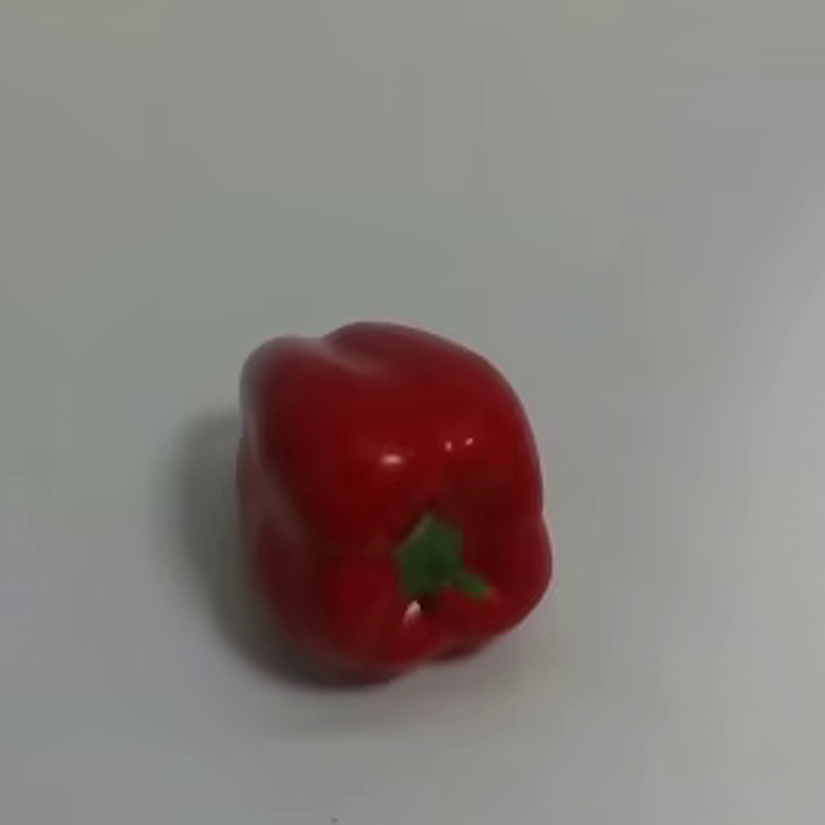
distance from camera to the lobed red pepper? Tell me briefly. The depth of the lobed red pepper is 41.4 centimetres.
Would the lobed red pepper make it through a 3.8 centimetres-wide passage? Return a boolean. False
